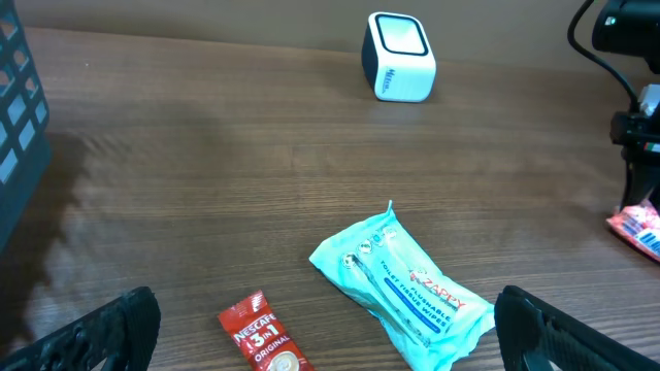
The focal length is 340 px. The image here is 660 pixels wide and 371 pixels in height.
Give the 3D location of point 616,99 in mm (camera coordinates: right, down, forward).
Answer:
(562, -171, 652)

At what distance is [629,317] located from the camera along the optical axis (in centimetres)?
28.3

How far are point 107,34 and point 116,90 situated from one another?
0.175 m

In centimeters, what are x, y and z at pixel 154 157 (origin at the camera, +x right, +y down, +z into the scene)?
(-17.7, -2.9, 33.4)

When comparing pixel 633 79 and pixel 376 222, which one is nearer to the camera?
pixel 376 222

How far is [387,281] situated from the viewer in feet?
0.792

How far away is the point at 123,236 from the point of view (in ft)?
0.863

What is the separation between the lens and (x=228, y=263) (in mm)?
261

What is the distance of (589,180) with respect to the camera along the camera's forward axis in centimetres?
42.7

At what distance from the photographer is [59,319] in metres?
0.212

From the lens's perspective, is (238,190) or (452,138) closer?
(238,190)

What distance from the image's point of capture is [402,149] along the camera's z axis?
1.347 feet

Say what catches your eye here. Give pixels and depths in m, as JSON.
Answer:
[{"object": "teal wipes pack", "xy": [401, 291], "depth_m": 0.239}, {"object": "red Nescafe sachet", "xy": [258, 337], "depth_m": 0.213}]

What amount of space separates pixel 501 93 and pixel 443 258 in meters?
0.416

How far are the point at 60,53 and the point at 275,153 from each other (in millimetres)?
350

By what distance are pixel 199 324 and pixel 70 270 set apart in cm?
10.3

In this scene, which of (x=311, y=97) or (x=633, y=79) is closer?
(x=311, y=97)

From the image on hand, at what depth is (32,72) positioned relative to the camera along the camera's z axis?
0.874 feet
